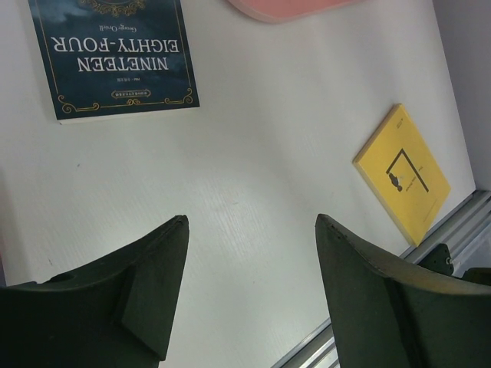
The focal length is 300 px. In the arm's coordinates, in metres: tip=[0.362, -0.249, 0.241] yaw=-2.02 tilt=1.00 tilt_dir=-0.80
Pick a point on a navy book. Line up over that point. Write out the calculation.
Navy book: at (116, 57)
Going straight down, the gripper lands at: (163, 208)
Gap right in the image ≈ -0.053 m
Gap up in the image ≈ 0.156 m
Image right, in the arm's axes = (cos(yaw), sin(yaw)) = (cos(-2.02), sin(-2.02)) = (-0.434, -0.901)
Image up, in the arm's axes = (-sin(yaw), cos(yaw)) = (0.901, -0.434)
Move = gap right × image right + gap up × image up = -0.053 × (-0.434, -0.901) + 0.156 × (0.901, -0.434) = (0.164, -0.020) m
Target = tip + move = (0.362, -0.249) + (0.164, -0.020) = (0.526, -0.269) m
Distance to move = √(0.164² + (-0.020)²) = 0.165 m
Lined up before moving (within 0.02 m)? 0.165 ≥ 0.02, so no
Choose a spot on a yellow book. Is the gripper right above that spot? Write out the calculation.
Yellow book: at (396, 162)
Going straight down, the gripper lands at: (163, 208)
Gap right in the image ≈ 0.390 m
Gap up in the image ≈ 0.069 m
Image right, in the arm's axes = (cos(yaw), sin(yaw)) = (cos(-2.02), sin(-2.02)) = (-0.434, -0.901)
Image up, in the arm's axes = (-sin(yaw), cos(yaw)) = (0.901, -0.434)
Move = gap right × image right + gap up × image up = 0.390 × (-0.434, -0.901) + 0.069 × (0.901, -0.434) = (-0.107, -0.381) m
Target = tip + move = (0.362, -0.249) + (-0.107, -0.381) = (0.255, -0.630) m
Distance to move = √((-0.107)² + (-0.381)²) = 0.396 m
Lined up (within 0.02 m)? 0.396 ≥ 0.02, so no
